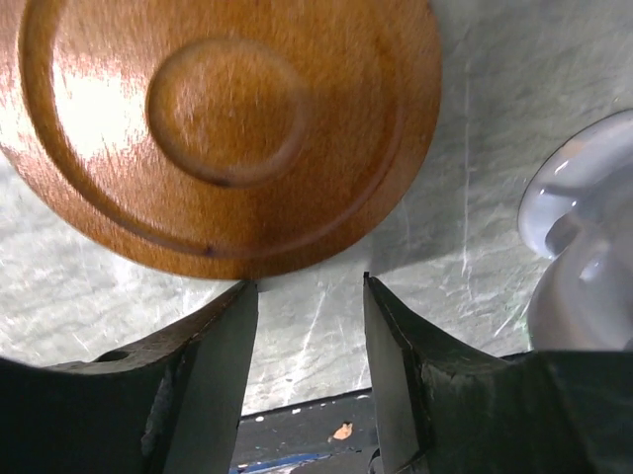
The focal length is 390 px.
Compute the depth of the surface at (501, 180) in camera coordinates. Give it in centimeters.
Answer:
13.6 cm
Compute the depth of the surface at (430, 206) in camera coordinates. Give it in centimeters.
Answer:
13.9 cm
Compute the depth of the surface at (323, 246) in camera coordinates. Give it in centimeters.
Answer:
13.4 cm
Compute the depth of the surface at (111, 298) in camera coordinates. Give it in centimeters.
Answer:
14.4 cm
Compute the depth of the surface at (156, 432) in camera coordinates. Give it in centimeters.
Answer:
6.3 cm
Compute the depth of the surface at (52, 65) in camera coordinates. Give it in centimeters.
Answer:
9.1 cm
